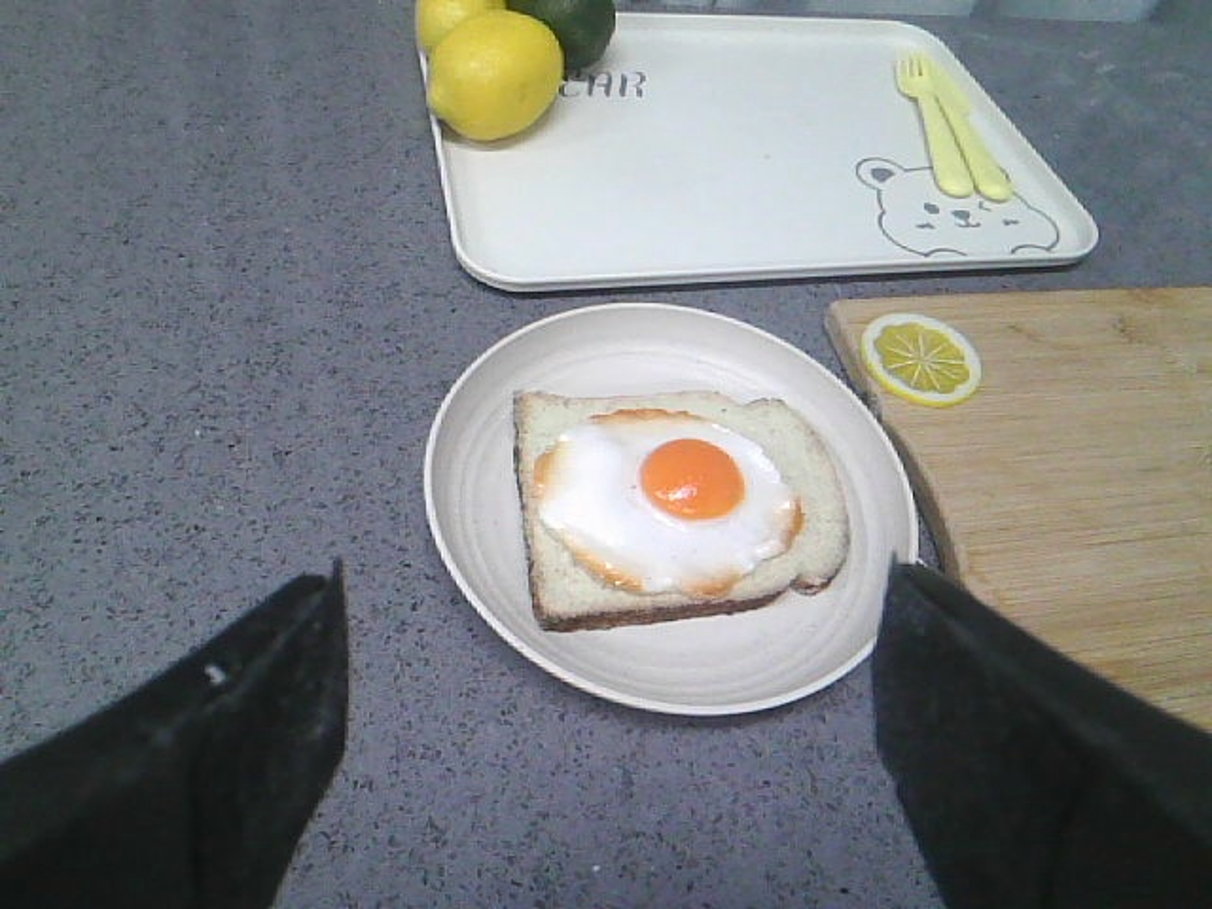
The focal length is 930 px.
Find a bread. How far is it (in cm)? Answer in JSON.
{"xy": [570, 601], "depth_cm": 34.1}
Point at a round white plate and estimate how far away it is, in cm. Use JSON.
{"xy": [764, 658], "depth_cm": 35.1}
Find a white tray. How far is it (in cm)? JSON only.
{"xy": [730, 146], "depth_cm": 57.6}
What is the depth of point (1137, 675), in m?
0.358
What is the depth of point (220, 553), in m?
0.352
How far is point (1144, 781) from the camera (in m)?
0.068
